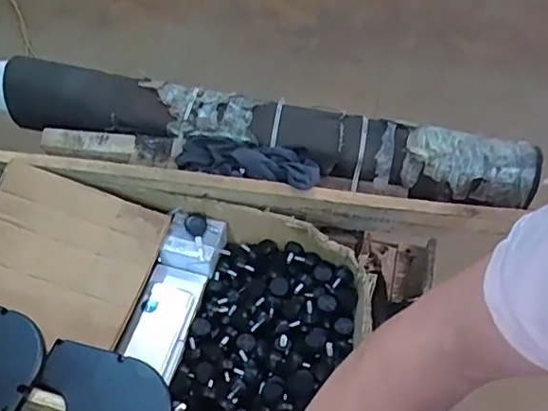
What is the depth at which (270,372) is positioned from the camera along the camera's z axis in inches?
28.94

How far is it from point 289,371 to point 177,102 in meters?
0.49

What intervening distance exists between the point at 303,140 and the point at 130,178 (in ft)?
0.93

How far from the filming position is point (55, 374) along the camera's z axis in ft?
2.03

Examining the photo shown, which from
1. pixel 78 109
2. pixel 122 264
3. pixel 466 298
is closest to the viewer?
pixel 466 298

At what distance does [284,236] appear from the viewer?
2.839ft

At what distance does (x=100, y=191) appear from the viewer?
2.771 feet

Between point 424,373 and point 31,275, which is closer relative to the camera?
point 424,373

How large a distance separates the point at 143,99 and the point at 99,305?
1.260 ft

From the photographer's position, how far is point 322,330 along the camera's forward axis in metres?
0.77

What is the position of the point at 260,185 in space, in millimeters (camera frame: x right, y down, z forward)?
(-20, -31, 834)

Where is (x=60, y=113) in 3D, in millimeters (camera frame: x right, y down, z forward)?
(-392, -169, 991)

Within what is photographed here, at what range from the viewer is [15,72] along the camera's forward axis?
0.99m

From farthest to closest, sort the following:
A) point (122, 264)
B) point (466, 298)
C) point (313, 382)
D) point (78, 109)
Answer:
point (78, 109)
point (122, 264)
point (313, 382)
point (466, 298)

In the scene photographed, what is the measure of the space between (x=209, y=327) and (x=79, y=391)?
0.747ft

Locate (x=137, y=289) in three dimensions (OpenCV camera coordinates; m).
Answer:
(-0.193, 0.119, 0.770)

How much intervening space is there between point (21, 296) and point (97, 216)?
157 millimetres

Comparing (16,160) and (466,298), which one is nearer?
(466,298)

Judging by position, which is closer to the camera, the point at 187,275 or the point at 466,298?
the point at 466,298

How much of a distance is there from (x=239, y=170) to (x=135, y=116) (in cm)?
23.3

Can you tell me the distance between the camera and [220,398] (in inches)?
28.17

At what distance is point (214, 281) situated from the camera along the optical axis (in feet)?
2.76

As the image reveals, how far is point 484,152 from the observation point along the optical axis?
0.88 metres
